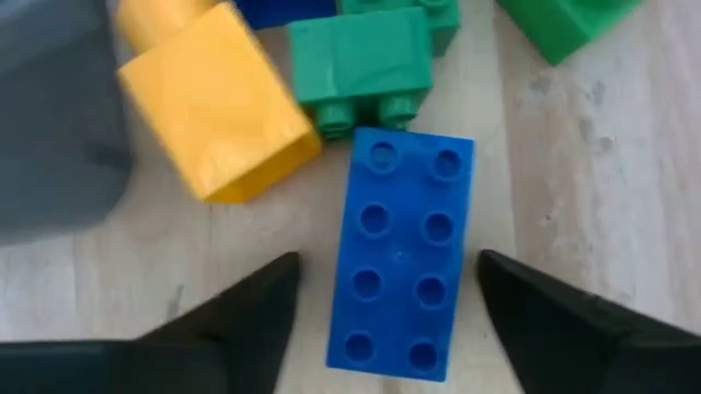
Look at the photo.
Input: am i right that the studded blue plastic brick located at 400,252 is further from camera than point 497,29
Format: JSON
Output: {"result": false}
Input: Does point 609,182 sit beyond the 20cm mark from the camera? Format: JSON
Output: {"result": false}
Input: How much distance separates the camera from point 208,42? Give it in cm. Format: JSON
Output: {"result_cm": 7.8}
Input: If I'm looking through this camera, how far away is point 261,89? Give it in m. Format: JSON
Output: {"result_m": 0.078}
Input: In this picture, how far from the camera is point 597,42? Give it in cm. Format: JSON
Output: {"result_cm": 11.0}
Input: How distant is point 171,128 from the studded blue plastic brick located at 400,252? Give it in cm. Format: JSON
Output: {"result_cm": 6.0}
